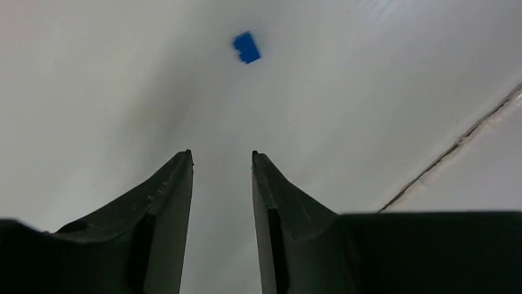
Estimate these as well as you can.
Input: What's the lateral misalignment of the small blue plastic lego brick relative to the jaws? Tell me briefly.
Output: About 1.2 centimetres to the right.
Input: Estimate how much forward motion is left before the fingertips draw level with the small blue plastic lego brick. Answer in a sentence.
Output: That'd be 8.0 centimetres.
